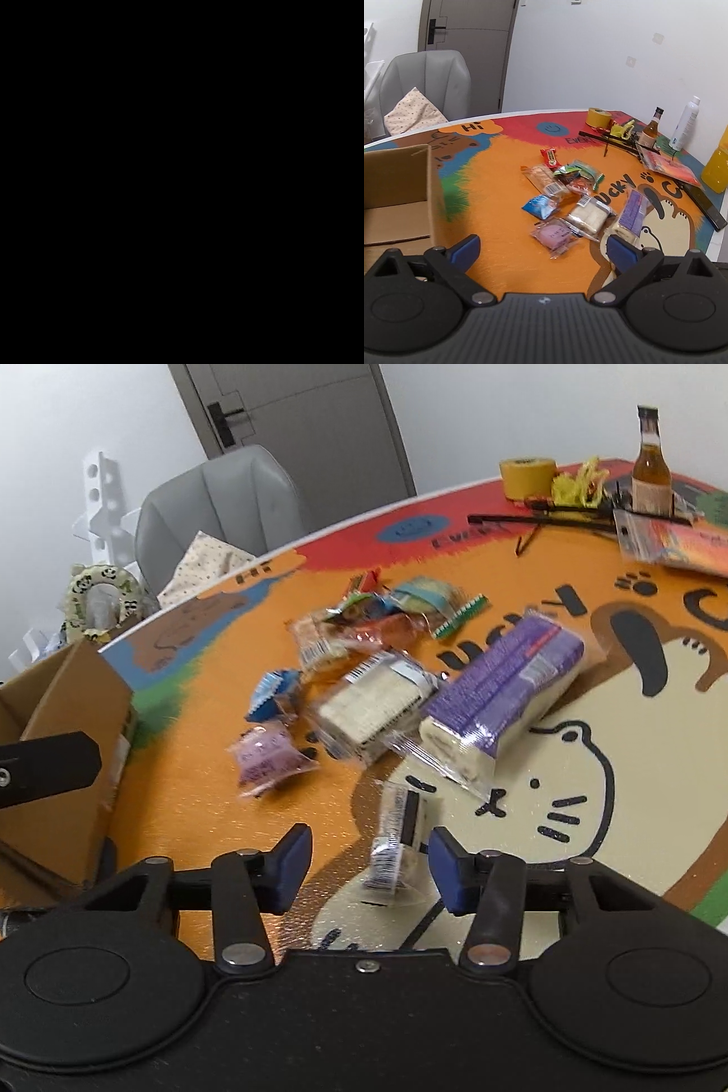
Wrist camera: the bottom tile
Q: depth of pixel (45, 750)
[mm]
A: Approximately 105 mm.
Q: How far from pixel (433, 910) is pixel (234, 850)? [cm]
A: That's roughly 11.8 cm.
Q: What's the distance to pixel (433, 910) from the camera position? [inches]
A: Looks like 6.7 in.
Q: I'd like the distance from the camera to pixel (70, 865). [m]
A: Pixel (70, 865) sits about 0.204 m away.
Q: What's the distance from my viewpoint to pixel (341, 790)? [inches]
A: Depth: 9.2 in.
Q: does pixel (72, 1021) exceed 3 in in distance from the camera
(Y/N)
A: N.
